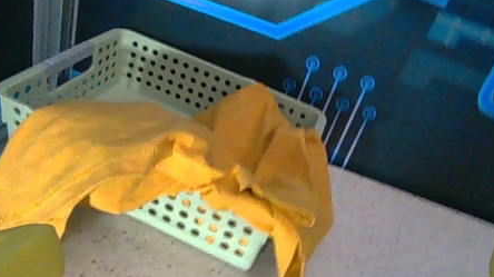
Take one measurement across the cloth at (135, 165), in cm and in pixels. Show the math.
Physical size ≈ 29.0 cm
Edges: (7, 144), (331, 198)
Size in pixels = √((331 - 7)² + (198 - 144)²) = 328 px
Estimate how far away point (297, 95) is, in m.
0.57
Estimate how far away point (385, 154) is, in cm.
58.3
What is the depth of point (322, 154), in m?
0.45
